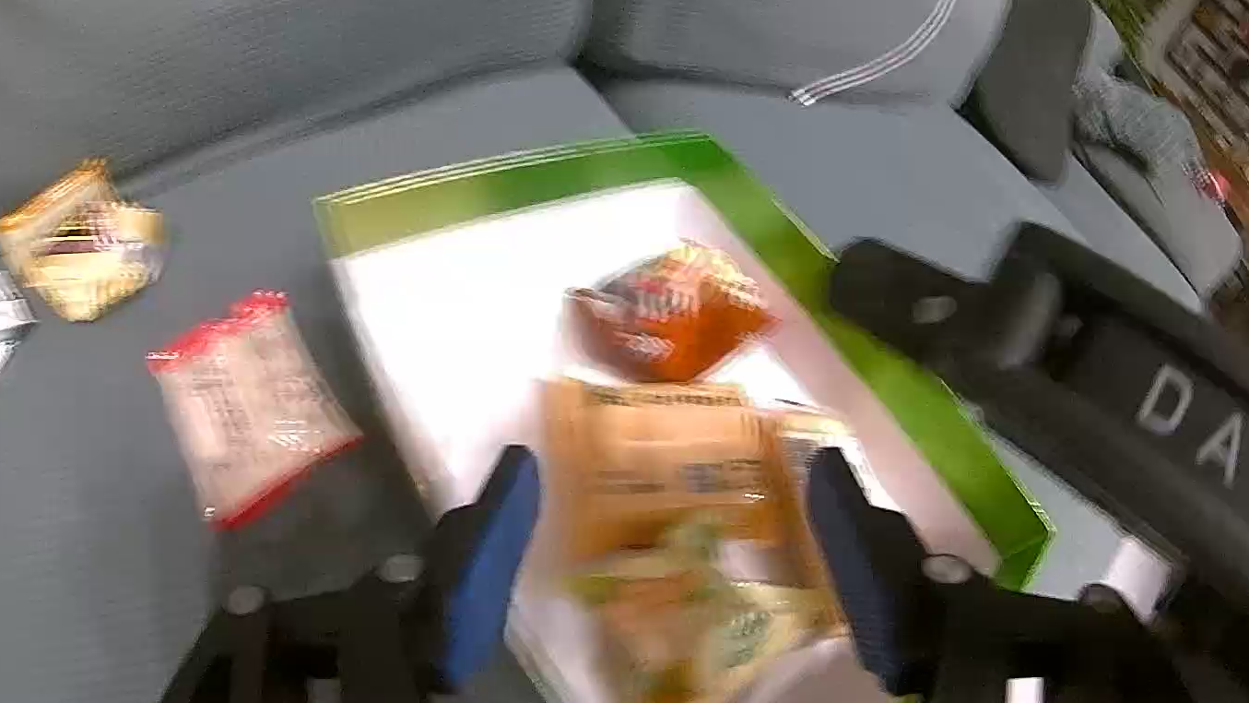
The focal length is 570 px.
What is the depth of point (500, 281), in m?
0.26
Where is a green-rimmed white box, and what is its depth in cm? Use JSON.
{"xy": [533, 179], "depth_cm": 24.9}
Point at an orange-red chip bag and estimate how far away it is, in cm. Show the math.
Position in the image: (671, 322)
Edges: (591, 353), (753, 283)
Span in the image = √((753 − 591)² + (353 − 283)²) = 176 px
Real span ≈ 8.2 cm
Depth = focal length × real span / span in the image = 570 × 8.2 / 176 = 26.6 cm
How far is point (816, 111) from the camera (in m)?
0.56
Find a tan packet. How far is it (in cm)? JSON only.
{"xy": [671, 460], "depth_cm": 21.6}
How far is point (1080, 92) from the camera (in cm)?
100.8
